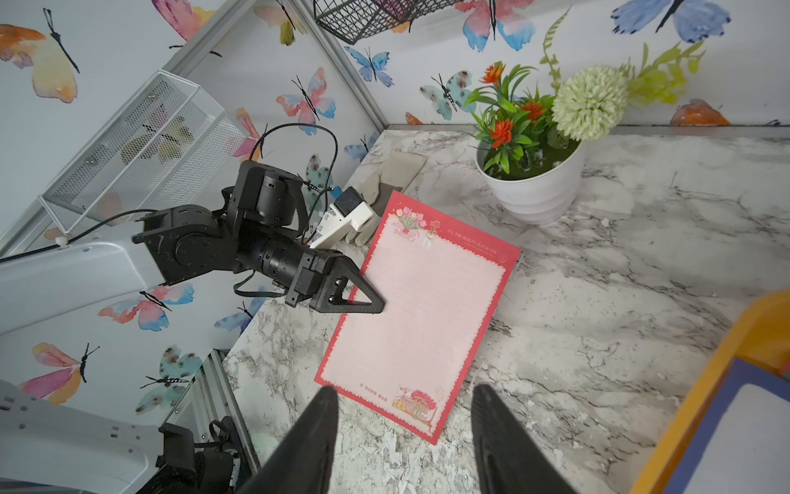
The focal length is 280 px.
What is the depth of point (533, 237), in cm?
39.8
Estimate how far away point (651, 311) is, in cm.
29.1
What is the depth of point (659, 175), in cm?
35.1
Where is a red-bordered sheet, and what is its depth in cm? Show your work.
Position in the image: (399, 355)
Edges: (374, 409), (457, 220)
Apparent size = √((457 - 374)² + (409 - 220)²) = 206 px
Real size ≈ 23.2 cm
Depth = focal length × real size / apparent size = 280 × 23.2 / 206 = 31.5 cm
